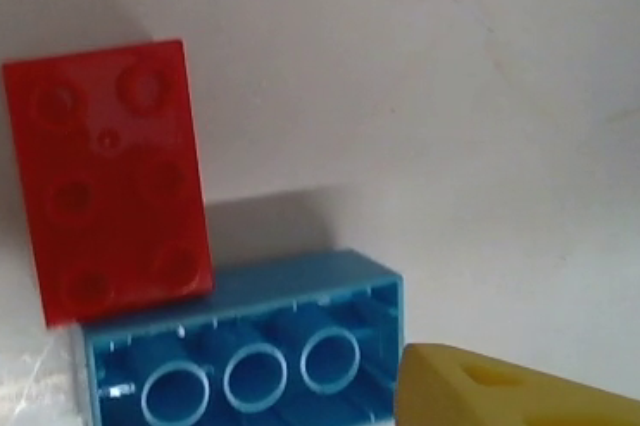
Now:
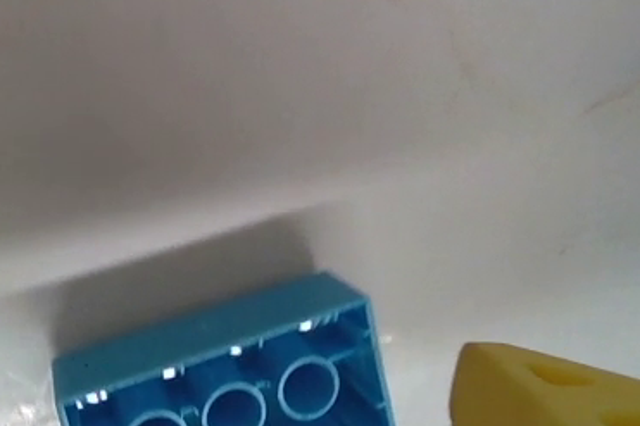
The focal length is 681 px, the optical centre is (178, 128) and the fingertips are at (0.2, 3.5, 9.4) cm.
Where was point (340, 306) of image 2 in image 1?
[372, 281]
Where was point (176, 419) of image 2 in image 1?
[199, 374]
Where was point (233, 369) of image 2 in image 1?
[256, 334]
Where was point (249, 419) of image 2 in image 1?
[269, 384]
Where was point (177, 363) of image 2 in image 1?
[206, 317]
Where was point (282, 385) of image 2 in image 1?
[305, 353]
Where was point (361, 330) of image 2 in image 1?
[387, 308]
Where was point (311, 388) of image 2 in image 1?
[332, 361]
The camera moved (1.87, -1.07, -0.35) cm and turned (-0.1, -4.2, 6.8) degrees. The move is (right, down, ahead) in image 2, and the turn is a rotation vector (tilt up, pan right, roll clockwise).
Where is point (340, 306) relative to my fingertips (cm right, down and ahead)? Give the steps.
Same point in image 1: (372, 281)
Lens distortion: small
Corrected for the turn = (372, 281) rotated by (0.1, 4.2, -6.8) degrees = (444, 256)
Parallax in x = 444 - 340 = 104 px
Pixels from centre = 444 - 178 = 266 px
Depth = (focal length · move right - pixels from centre · move ahead) / parallax = (681 · 1.87 - 266 · (-0.35)) / 104 = (1273.47 - (-93.1)) / 104 = 1366.57 / 104 = 13.1 cm
Right of the camera = (x - centre x) · depth / focal length = (340 - 178) · 13.1 / 681 = 3.1 cm
Down from the camera = (y - centre y) · depth / focal length = (306 - 128) · 13.1 / 681 = 3.4 cm
Offset = (right, down, depth) - fingertips = (3.1, 3.4, 13.1) - (0.2, 3.5, 9.4) = (2.9, -0.1, 3.7) cm
Between the fingers? no
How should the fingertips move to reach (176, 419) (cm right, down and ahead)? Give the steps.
Same point in image 1: (199, 374)
Lens distortion: small
Corrected for the turn = (199, 374) rotated by (0.1, 4.2, -6.8) degrees = (278, 367)
Parallax in x = 278 - 176 = 102 px
Pixels from centre = 278 - 178 = 100 px
Depth = (focal length · move right - pixels from centre · move ahead) / parallax = (681 · 1.87 - 100 · (-0.35)) / 102 = (1273.47 - (-35)) / 102 = 1308.47 / 102 = 12.8 cm
Right of the camera = (x - centre x) · depth / focal length = (176 - 178) · 12.8 / 681 = 0.0 cm
Down from the camera = (y - centre y) · depth / focal length = (419 - 128) · 12.8 / 681 = 5.5 cm
Offset = (right, down, depth) - fingertips = (0.0, 5.5, 12.8) - (0.2, 3.5, 9.4) = (-0.2, 2.0, 3.4) cm
Between the fingers? no
